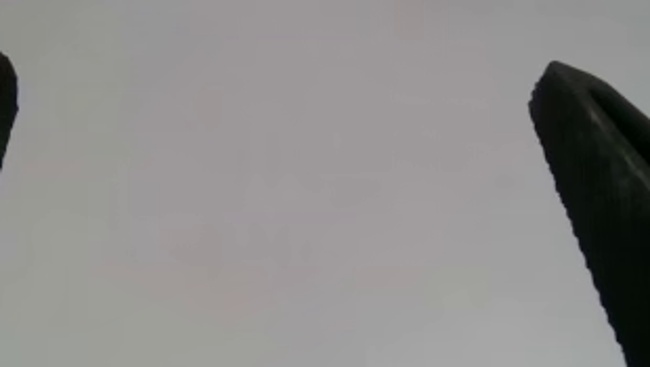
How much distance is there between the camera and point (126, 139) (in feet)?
1.06

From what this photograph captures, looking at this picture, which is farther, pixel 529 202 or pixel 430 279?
pixel 529 202

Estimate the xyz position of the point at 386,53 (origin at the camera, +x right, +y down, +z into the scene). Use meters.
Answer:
(0.033, -0.071, 0.374)

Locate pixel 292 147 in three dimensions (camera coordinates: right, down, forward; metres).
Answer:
(-0.016, -0.017, 0.322)

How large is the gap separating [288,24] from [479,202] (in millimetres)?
157

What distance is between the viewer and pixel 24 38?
1.237ft

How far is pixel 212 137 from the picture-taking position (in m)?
0.33

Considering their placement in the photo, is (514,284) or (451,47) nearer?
(514,284)

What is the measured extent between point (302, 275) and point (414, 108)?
0.11 meters

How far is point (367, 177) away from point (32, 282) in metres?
0.15

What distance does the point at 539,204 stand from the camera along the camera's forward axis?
305 mm

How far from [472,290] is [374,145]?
0.08 m

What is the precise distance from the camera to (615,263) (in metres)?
0.10

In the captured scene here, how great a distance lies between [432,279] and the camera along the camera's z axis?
10.86 inches

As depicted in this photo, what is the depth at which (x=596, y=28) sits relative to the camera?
1.292ft

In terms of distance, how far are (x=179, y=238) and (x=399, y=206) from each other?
94mm

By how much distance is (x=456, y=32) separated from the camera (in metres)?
0.39

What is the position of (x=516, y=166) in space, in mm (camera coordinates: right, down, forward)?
(83, -8, 319)

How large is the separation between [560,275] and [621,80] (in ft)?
0.43

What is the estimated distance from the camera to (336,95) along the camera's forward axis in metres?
0.35

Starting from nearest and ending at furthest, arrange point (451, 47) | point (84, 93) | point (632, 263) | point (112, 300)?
point (632, 263), point (112, 300), point (84, 93), point (451, 47)

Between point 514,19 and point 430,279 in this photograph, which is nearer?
point 430,279

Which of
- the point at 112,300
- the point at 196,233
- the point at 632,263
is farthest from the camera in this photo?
the point at 196,233
